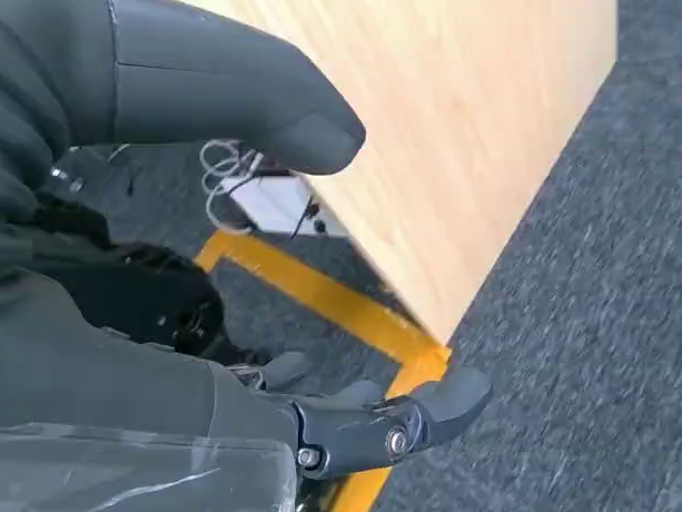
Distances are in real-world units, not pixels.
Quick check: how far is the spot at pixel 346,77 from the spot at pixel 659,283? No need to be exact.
About 49 centimeters.
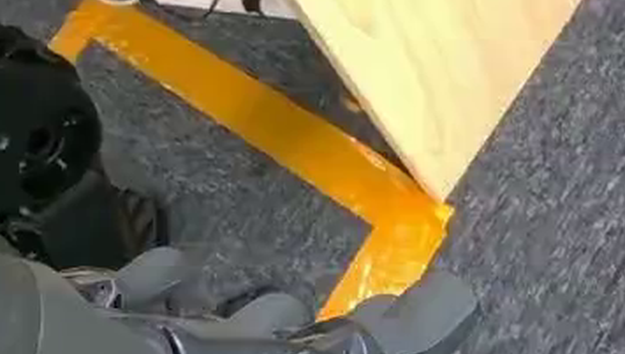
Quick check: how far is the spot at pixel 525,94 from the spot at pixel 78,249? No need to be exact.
About 44 centimeters.
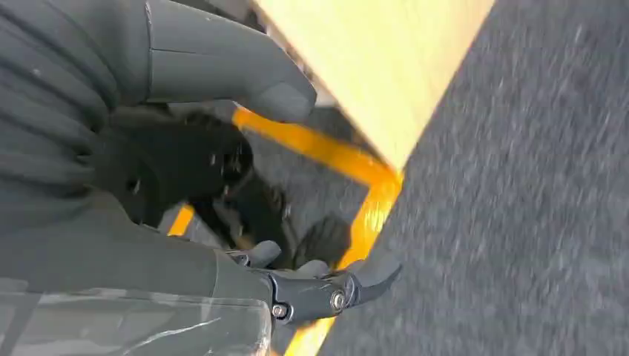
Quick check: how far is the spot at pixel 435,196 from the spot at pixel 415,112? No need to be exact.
About 17 centimeters.
